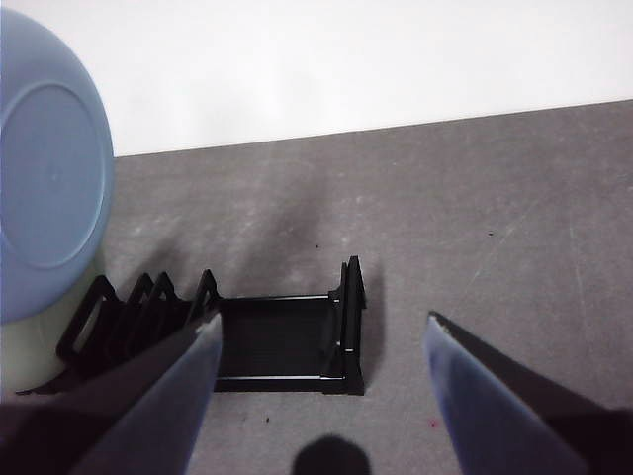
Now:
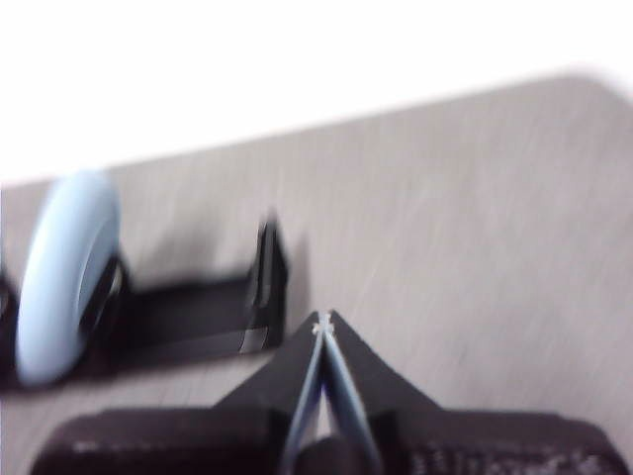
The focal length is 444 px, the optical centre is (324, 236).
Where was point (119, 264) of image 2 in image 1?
[209, 278]
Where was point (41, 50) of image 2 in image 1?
[134, 38]
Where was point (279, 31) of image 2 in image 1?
[370, 28]
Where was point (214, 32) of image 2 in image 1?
[303, 27]
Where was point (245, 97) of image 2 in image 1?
[328, 93]
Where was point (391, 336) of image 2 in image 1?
hidden
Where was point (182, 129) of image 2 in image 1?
[263, 120]
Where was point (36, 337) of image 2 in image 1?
hidden
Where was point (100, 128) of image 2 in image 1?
[185, 115]
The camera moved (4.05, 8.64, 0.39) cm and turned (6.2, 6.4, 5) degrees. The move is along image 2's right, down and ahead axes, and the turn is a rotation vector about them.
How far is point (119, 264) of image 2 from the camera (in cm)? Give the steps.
In image 1: (209, 278)
Lens distortion: small
Corrected for the turn = (209, 278) rotated by (-6.2, -6.4, -5) degrees = (158, 342)
Parallax in y = 342 - 264 = 78 px
Pixels from centre = 342 - 236 = 106 px
Depth = (focal length * move down - pixels from centre * move ahead) / parallax = (444 * 8.64 - 106 * 0.39) / 78 = (3836.16 - 41.34) / 78 = 3794.82 / 78 = 48.7 cm
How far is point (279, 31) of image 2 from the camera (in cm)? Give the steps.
In image 1: (370, 28)
Lens distortion: small
Corrected for the turn = (370, 28) rotated by (-6.2, -6.4, -5) degrees = (304, 84)
Parallax in y = 84 - 31 = 53 px
Pixels from centre = 84 - 236 = -152 px
Depth = (focal length * move down - pixels from centre * move ahead) / parallax = (444 * 8.64 - (-152) * 0.39) / 53 = (3836.16 - (-59.28)) / 53 = 3895.44 / 53 = 73.5 cm
